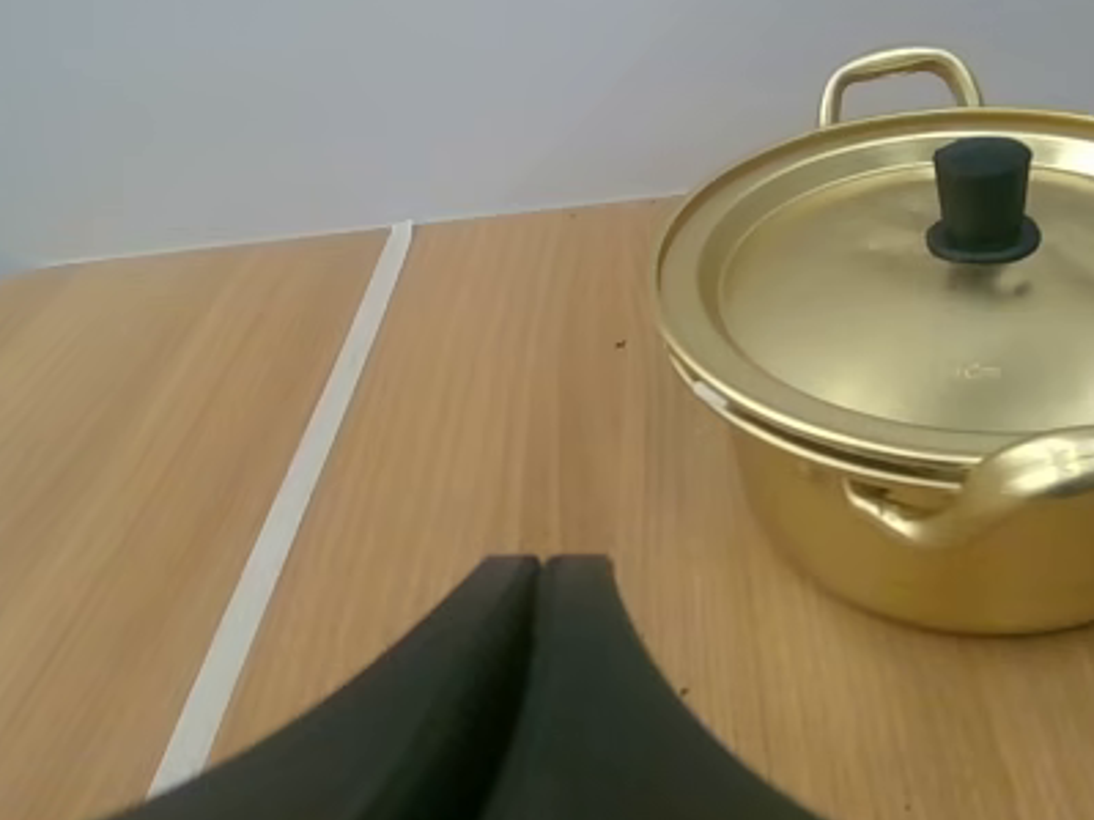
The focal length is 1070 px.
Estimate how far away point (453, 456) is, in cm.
35.0
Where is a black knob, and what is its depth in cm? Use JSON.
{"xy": [980, 204], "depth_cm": 25.4}
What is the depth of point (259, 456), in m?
0.36
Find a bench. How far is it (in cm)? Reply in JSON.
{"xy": [105, 467], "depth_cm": 36.9}
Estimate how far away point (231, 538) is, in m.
0.33
